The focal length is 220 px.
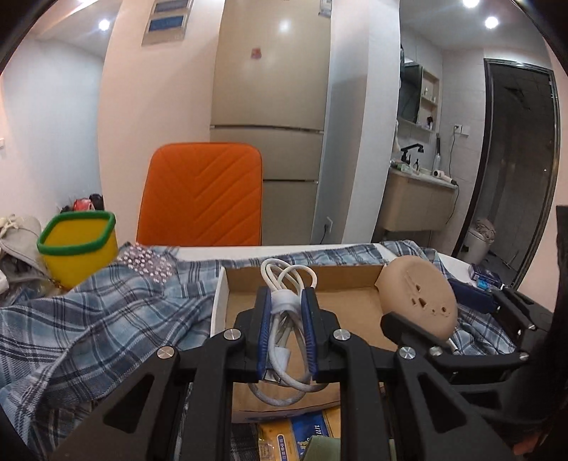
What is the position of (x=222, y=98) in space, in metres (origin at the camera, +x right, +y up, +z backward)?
(-0.258, 0.588, -0.768)

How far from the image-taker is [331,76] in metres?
1.259

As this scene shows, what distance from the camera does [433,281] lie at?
14.3 cm

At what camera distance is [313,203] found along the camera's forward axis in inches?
43.13

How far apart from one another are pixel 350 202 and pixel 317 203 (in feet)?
1.542

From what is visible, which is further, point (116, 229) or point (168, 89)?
point (116, 229)

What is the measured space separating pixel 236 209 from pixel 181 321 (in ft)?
1.186

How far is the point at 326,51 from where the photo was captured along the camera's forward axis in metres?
0.740

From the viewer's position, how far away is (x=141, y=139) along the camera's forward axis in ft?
3.783

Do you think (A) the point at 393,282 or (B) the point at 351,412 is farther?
(A) the point at 393,282

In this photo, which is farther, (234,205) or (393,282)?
(234,205)

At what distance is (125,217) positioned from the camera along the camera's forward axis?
1.366 metres

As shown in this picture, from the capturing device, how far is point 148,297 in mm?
227

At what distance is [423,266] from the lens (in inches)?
5.96

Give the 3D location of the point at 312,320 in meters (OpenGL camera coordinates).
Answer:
(0.013, -0.036, -0.087)

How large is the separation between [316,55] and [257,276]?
1.023 m

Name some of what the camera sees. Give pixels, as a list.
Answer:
- coiled white cable (285, 319)

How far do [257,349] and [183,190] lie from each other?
1.835 feet
